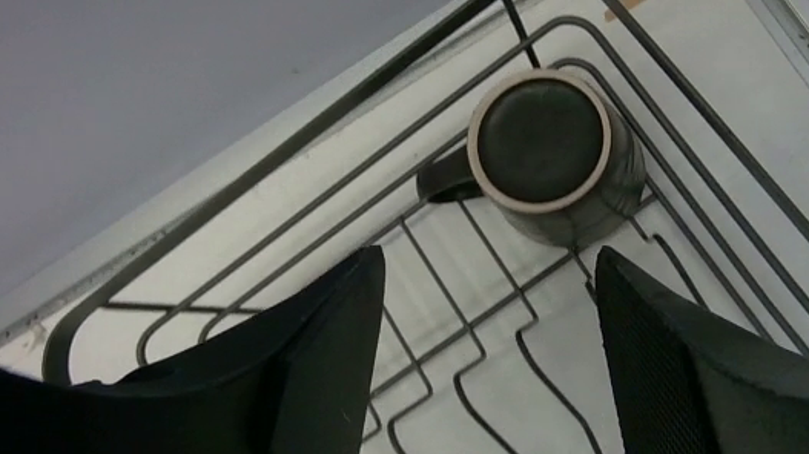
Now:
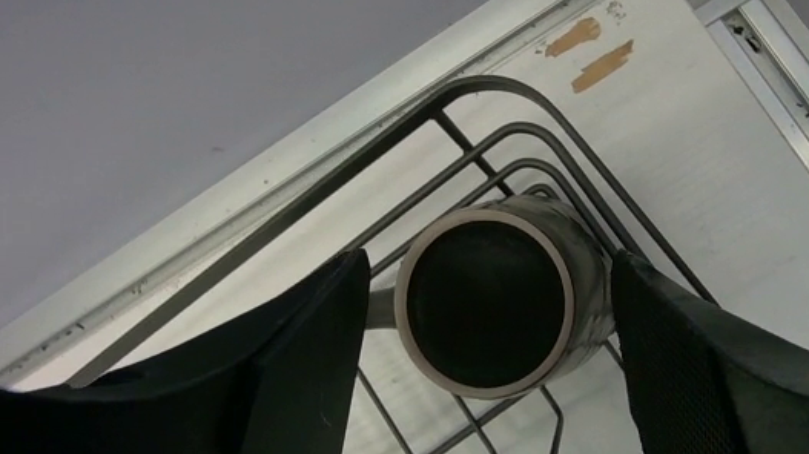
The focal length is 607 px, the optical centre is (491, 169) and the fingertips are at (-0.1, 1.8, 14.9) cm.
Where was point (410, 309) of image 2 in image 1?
[480, 146]
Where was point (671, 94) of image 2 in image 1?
[691, 21]
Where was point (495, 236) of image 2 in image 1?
[550, 87]
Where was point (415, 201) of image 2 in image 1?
[472, 86]
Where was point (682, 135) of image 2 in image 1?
[700, 55]
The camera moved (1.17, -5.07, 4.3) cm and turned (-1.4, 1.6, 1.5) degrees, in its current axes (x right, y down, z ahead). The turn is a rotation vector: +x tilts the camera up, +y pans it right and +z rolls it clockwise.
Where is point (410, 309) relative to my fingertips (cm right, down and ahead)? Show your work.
Same point in image 1: (480, 146)
Lens distortion: small
Without the rotation = (480, 146) rotated by (1.4, -1.6, -1.5) degrees = (462, 132)
Parallax in y = 132 − 309 = -177 px
Pixels from centre = 132 − 169 = -37 px
Depth = (focal length × move down − pixels from centre × move ahead) ÷ parallax = (607 × (-5.07) − (-37) × 4.3) ÷ (-177) = (-3077.49 − (-159.1)) ÷ (-177) = -2918.39 ÷ (-177) = 16.5 cm
Right of the camera = (x − centre x) × depth ÷ focal length = (410 − 491) × 16.5 ÷ 607 = -2.2 cm
Down from the camera = (y − centre y) × depth ÷ focal length = (309 − 169) × 16.5 ÷ 607 = 3.8 cm
Offset = (right, down, depth) − fingertips = (-2.2, 3.8, 16.5) − (-0.1, 1.8, 14.9) = (-2.1, 2.0, 1.6) cm
Would the fingertips close on that exact spot? no
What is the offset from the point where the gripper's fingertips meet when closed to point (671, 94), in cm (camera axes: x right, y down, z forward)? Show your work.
Same point in image 1: (691, 21)
Lens distortion: small
Without the rotation = (691, 21) rotated by (1.4, -1.6, -1.5) degrees = (669, 2)
Parallax in y = 2 − 94 = -92 px
Pixels from centre = 2 − 169 = -167 px
Depth = (focal length × move down − pixels from centre × move ahead) ÷ parallax = (607 × (-5.07) − (-167) × 4.3) ÷ (-92) = (-3077.49 − (-718.1)) ÷ (-92) = -2359.39 ÷ (-92) = 25.6 cm
Right of the camera = (x − centre x) × depth ÷ focal length = (671 − 491) × 25.6 ÷ 607 = 7.6 cm
Down from the camera = (y − centre y) × depth ÷ focal length = (94 − 169) × 25.6 ÷ 607 = -3.2 cm
Offset = (right, down, depth) − fingertips = (7.6, -3.2, 25.6) − (-0.1, 1.8, 14.9) = (7.7, -5.0, 10.7) cm
Would the fingertips close on that exact spot? no
